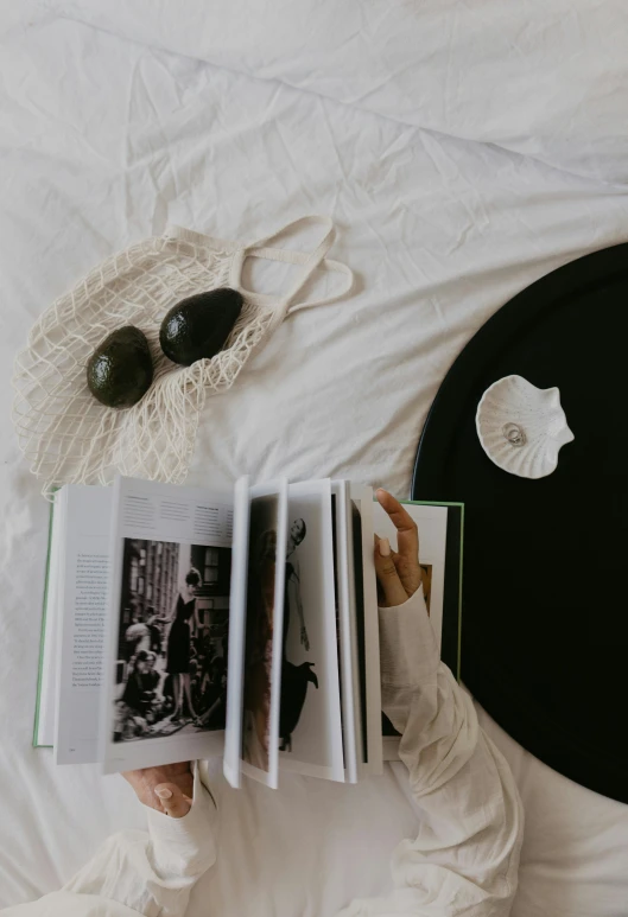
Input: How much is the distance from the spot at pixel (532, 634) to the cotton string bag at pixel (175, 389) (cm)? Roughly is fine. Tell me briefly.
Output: Around 48 cm.
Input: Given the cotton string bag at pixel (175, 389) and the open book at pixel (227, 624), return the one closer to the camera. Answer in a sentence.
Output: The open book is nearer.
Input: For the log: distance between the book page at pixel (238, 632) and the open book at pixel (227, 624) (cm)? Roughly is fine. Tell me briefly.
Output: Estimated: 8 cm.
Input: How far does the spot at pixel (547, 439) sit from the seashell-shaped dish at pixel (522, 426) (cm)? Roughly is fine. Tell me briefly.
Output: Estimated: 3 cm.
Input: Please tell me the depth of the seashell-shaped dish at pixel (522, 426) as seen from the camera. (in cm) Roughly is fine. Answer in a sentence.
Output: The depth is 106 cm.
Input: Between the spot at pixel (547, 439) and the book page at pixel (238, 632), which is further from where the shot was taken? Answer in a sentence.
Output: The spot at pixel (547, 439) is further away.
